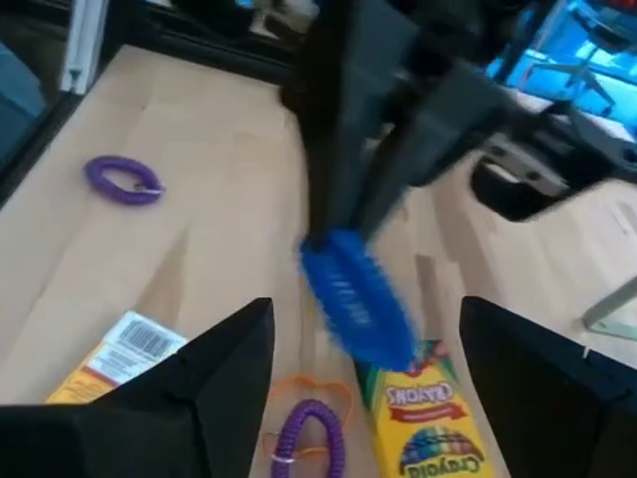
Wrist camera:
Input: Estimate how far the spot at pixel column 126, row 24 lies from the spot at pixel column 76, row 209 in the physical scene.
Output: approx. 24.7 cm
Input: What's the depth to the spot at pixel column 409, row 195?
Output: approx. 43.3 cm
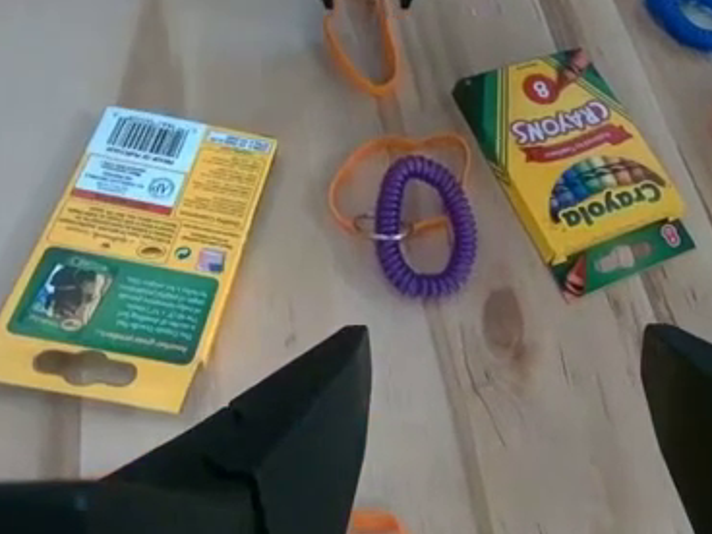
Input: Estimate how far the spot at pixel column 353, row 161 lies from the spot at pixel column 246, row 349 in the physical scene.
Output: approx. 9.1 cm
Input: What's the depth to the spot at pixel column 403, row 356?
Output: approx. 24.2 cm
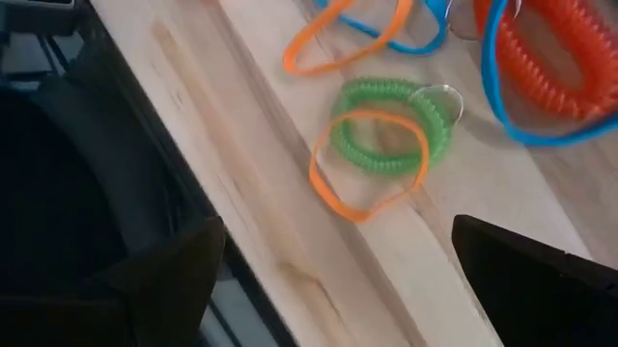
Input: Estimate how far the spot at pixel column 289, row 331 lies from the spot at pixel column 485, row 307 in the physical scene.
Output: approx. 16.9 cm
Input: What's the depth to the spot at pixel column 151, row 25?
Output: approx. 20.3 cm
